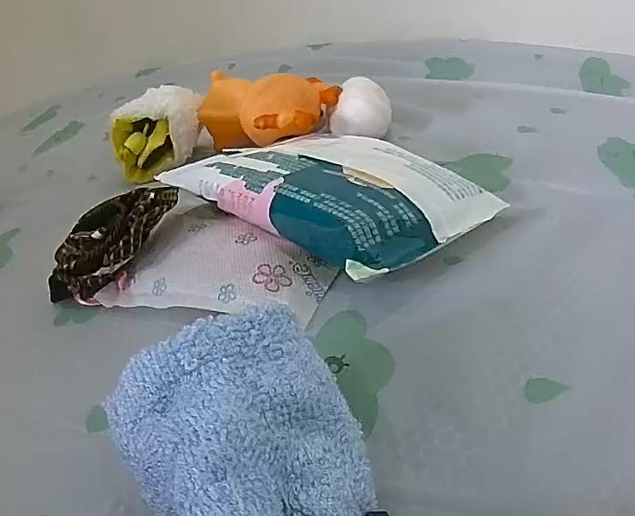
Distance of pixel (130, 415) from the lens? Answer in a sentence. From the viewpoint of this photo, pixel (130, 415) is 11.8 cm away.
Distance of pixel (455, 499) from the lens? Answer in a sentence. From the viewpoint of this photo, pixel (455, 499) is 12.2 cm away.
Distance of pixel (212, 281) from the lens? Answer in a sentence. From the viewpoint of this photo, pixel (212, 281) is 19.8 cm away.
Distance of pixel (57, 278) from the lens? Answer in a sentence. From the viewpoint of this photo, pixel (57, 278) is 22.6 cm away.
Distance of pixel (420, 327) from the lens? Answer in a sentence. From the viewpoint of this photo, pixel (420, 327) is 17.5 cm away.
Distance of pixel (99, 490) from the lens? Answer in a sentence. From the viewpoint of this photo, pixel (99, 490) is 13.9 cm away.
